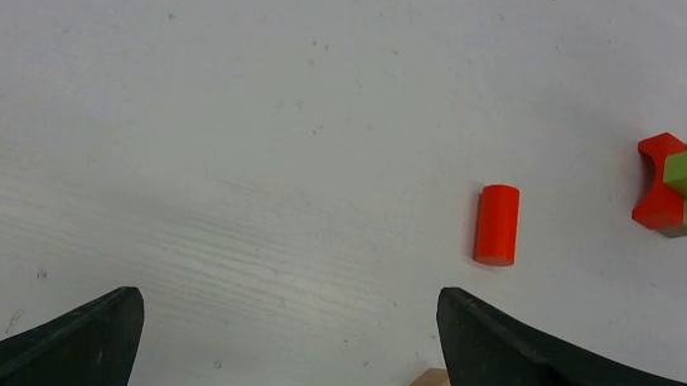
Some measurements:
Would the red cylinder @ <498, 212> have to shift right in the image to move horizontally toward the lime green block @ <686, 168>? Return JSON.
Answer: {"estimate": "yes"}
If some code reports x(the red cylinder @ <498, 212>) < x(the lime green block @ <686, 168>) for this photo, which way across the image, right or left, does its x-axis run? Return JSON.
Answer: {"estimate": "right"}
